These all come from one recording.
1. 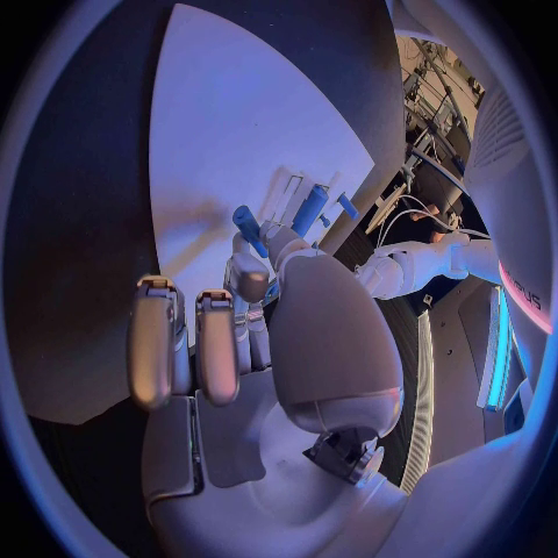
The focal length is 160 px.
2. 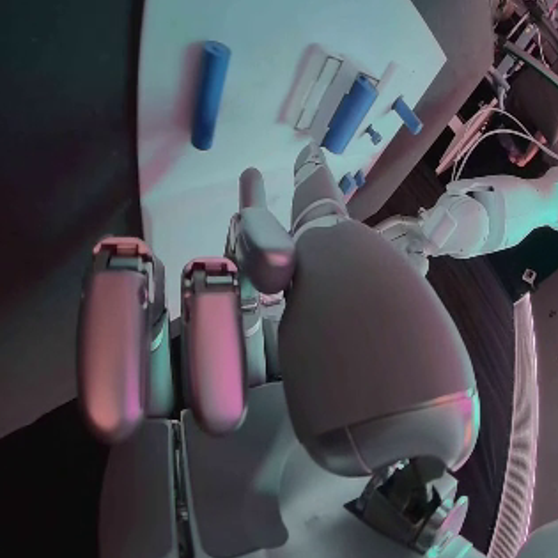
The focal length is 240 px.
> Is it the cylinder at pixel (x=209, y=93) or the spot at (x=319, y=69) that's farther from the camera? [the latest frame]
The spot at (x=319, y=69).
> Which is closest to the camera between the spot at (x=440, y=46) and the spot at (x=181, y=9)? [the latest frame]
The spot at (x=181, y=9).
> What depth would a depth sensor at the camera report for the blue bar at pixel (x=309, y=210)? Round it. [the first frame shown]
17 centimetres.
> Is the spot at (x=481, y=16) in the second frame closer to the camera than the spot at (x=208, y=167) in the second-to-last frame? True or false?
False.
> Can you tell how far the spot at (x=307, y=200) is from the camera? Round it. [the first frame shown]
16 centimetres.
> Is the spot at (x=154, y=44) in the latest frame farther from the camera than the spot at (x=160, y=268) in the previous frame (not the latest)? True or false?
False.
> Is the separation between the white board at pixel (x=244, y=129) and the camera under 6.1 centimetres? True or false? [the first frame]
False.
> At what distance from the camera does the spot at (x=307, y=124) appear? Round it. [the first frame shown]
11 centimetres.
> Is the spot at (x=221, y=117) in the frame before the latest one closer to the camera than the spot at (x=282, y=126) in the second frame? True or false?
True.
